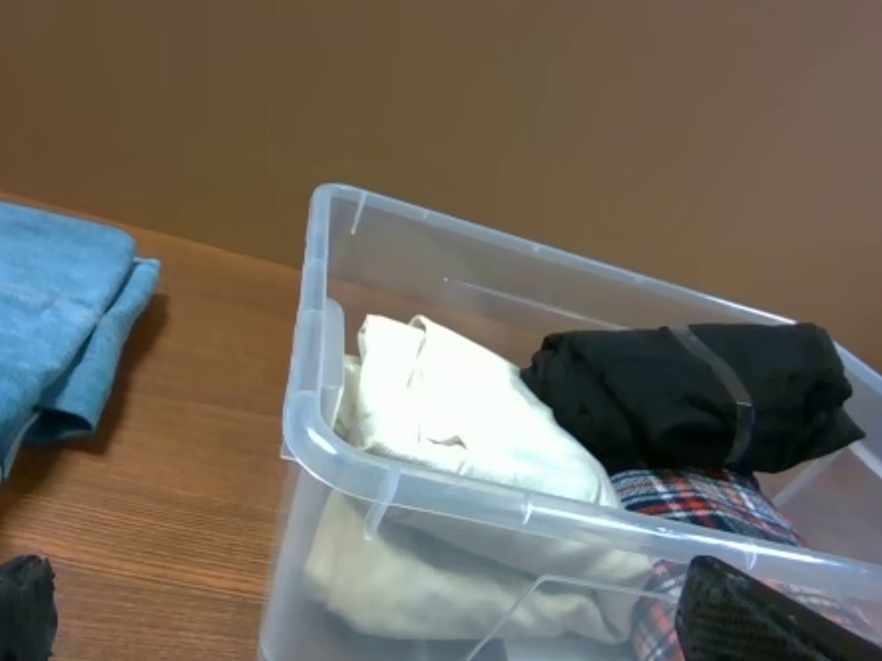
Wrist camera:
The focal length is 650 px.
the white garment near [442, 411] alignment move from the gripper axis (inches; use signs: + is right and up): (1.4, -3.9)
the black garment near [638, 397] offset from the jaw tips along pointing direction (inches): 9.5
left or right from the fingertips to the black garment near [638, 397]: right
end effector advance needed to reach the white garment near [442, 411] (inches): 8.6
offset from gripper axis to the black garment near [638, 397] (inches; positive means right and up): (5.8, -4.1)
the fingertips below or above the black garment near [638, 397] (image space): below
